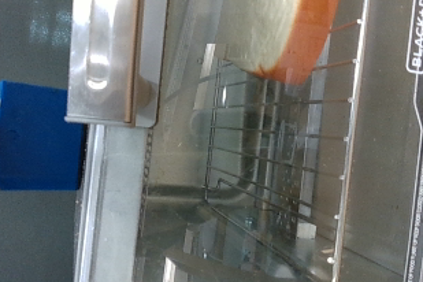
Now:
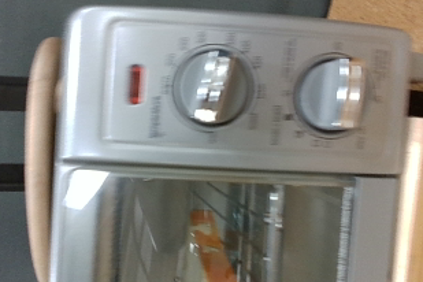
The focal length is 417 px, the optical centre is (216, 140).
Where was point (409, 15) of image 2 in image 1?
out of view
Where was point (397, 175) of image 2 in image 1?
out of view
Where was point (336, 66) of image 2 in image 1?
out of view
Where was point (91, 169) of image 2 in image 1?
out of view
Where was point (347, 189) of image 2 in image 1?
out of view
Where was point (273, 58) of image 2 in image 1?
out of view
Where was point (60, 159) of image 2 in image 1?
out of view
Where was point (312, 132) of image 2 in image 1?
out of view
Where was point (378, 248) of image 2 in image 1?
out of view
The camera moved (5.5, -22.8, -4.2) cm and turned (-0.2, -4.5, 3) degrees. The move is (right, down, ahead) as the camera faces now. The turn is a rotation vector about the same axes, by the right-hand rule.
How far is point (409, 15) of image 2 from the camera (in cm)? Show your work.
In image 1: out of view, so can't triangulate
Depth ≈ 33.1 cm
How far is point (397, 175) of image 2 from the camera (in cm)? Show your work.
In image 1: out of view, so can't triangulate
Depth ≈ 22.5 cm
